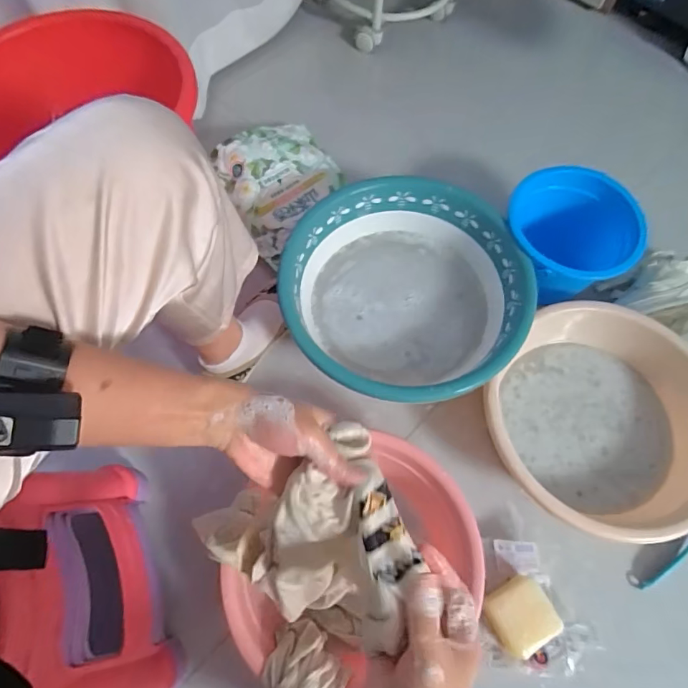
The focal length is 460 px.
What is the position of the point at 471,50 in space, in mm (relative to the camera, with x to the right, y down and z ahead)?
(309, -710, 1111)

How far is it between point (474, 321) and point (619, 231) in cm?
29.8

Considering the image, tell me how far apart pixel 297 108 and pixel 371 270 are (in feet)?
1.775

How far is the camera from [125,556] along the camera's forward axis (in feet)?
1.795

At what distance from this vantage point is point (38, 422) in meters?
0.248

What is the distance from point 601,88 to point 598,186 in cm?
54.4

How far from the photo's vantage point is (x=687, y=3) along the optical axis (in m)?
1.014

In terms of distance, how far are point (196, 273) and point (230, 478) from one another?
1.268 ft

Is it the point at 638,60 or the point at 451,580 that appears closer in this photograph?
the point at 451,580

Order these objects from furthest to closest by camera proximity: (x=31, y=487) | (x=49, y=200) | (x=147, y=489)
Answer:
1. (x=147, y=489)
2. (x=31, y=487)
3. (x=49, y=200)

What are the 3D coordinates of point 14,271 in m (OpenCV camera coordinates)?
(-0.216, -0.048, 0.301)

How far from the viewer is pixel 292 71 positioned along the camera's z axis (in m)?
1.044

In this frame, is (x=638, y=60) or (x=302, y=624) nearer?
(x=302, y=624)

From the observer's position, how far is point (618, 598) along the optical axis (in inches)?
25.17

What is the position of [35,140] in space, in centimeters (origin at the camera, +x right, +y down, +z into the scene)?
(-20.4, -13.4, 30.4)

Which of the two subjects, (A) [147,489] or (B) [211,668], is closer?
(B) [211,668]

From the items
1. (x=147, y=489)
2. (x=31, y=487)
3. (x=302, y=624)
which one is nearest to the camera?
(x=31, y=487)

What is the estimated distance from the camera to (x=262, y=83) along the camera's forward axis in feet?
3.392

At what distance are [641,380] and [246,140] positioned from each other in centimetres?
77.5

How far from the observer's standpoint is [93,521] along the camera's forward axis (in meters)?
0.528

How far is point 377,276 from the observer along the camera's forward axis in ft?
2.525

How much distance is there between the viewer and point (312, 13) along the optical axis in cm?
108.3

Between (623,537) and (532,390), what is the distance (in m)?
0.228
